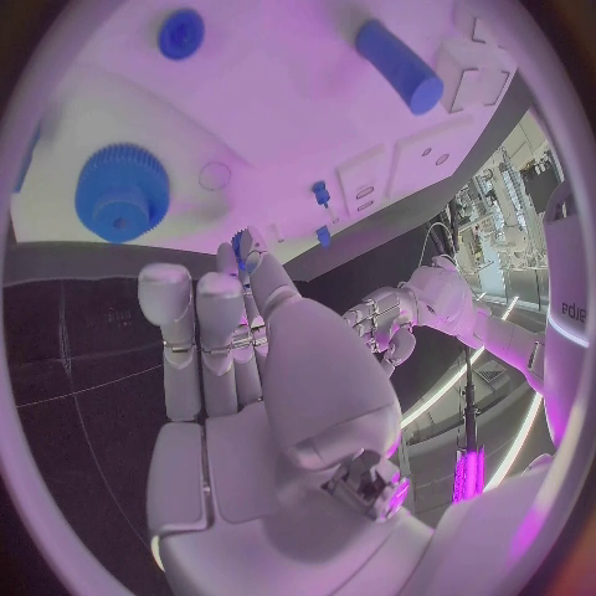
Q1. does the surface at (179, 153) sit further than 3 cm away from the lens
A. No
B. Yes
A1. B

